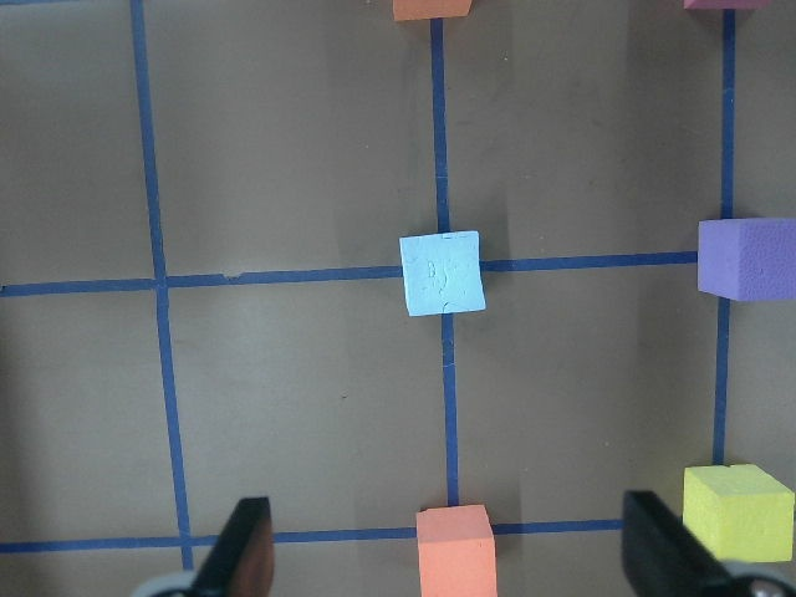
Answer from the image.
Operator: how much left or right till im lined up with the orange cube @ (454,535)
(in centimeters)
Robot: 3.2 centimeters to the right
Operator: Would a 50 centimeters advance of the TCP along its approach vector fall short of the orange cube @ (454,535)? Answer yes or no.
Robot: No
